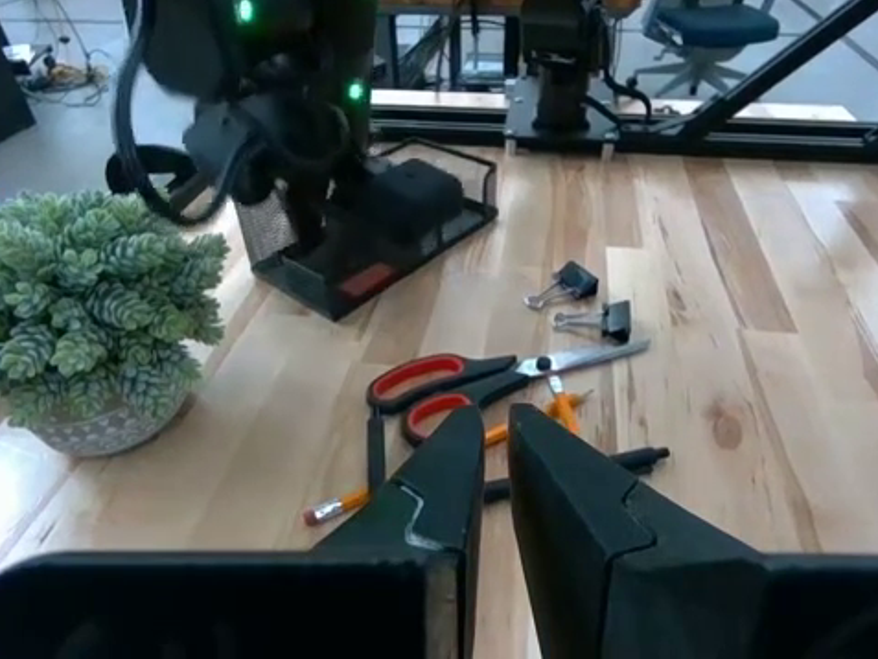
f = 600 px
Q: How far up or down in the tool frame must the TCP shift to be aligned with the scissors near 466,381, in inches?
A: It's 4.2in down.
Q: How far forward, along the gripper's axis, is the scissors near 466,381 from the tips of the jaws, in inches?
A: Estimated 10.1in.
